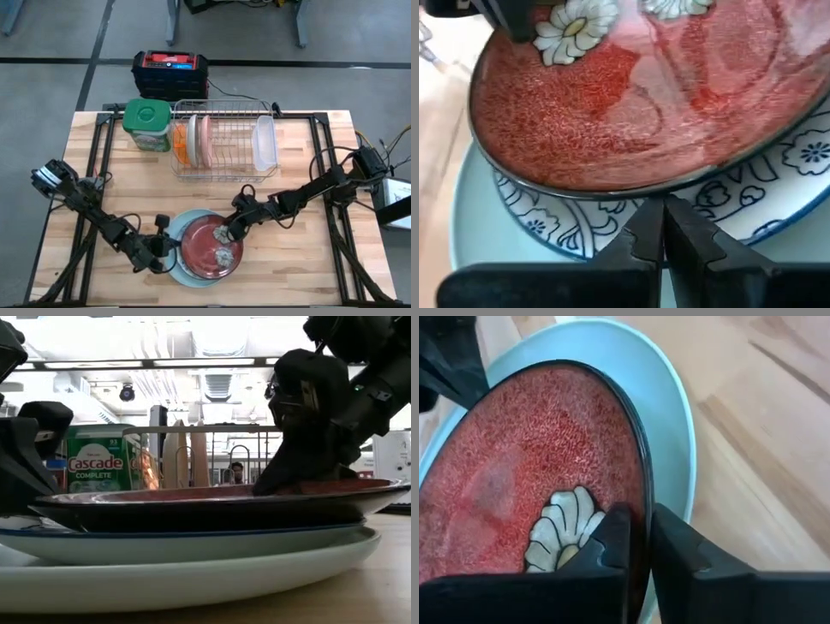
**Question:** Is the tool tip left of the blue-patterned plate at [806, 154]?
(A) No (B) Yes
**Answer:** B

**Question:** Up or down from the gripper's aim in the wrist cam: how far to the blue-patterned plate at [806, 154]?
(A) 2cm up (B) 2cm down
**Answer:** A

**Question:** Give me the range from the camera to the blue-patterned plate at [806, 154].
(A) 10cm (B) 6cm (C) 3cm (D) 18cm
**Answer:** A

